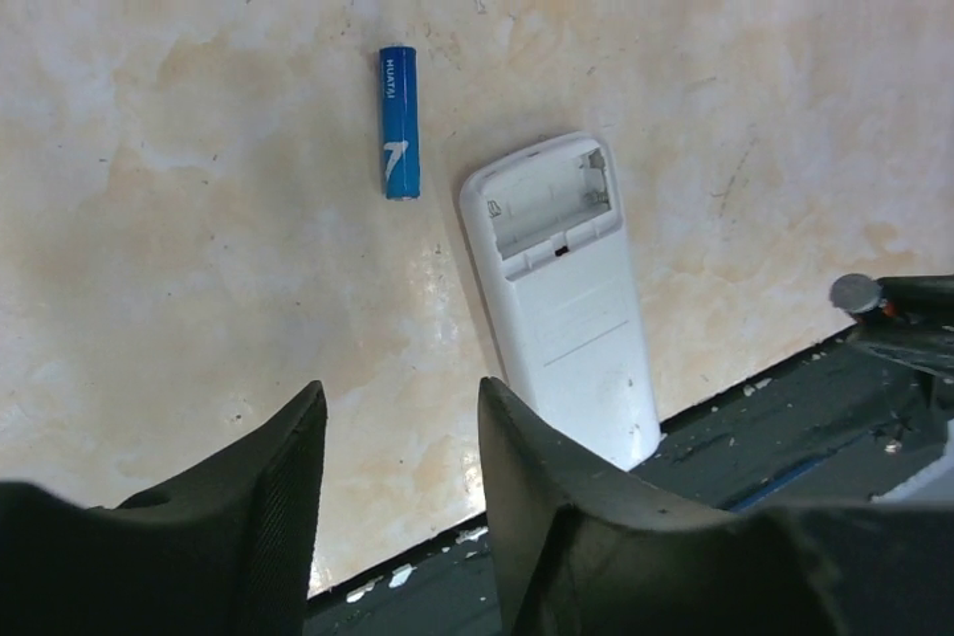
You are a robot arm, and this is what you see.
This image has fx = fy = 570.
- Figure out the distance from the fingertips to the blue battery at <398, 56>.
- around 9.4 centimeters
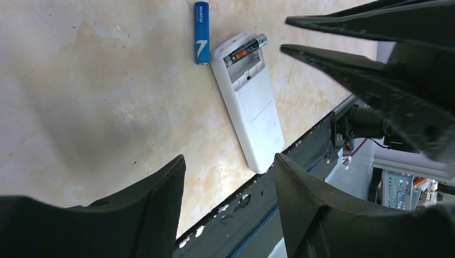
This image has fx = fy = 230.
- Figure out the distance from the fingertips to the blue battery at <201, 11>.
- around 10.5 centimeters
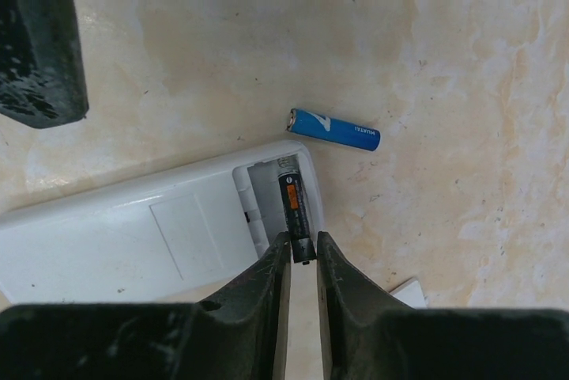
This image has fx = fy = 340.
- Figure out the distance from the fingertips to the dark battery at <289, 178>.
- around 2.7 centimeters
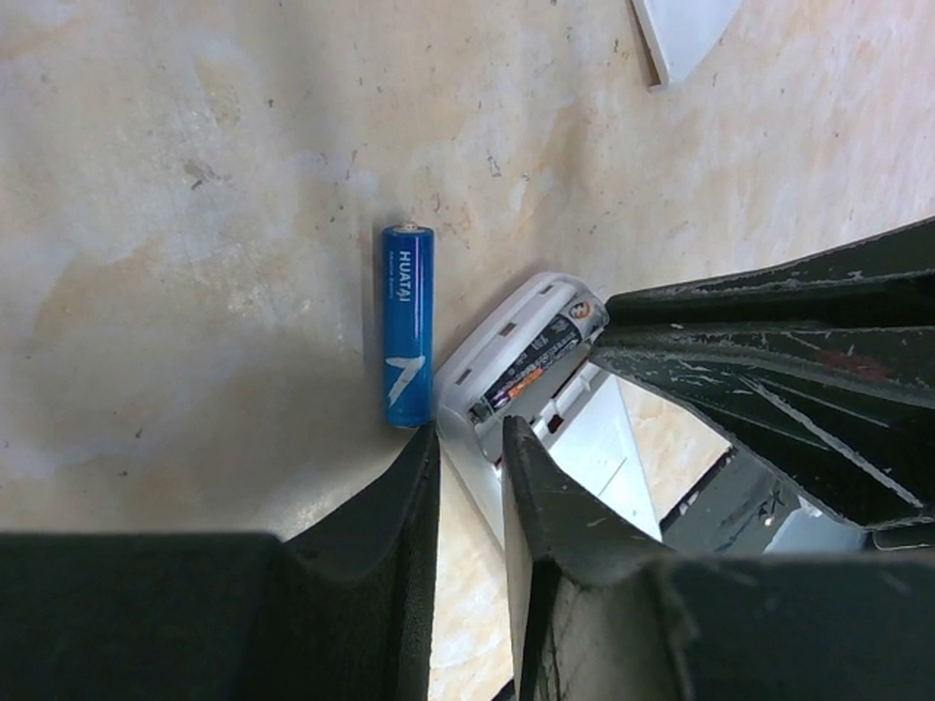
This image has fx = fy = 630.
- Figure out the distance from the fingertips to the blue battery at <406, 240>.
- around 5.0 centimeters
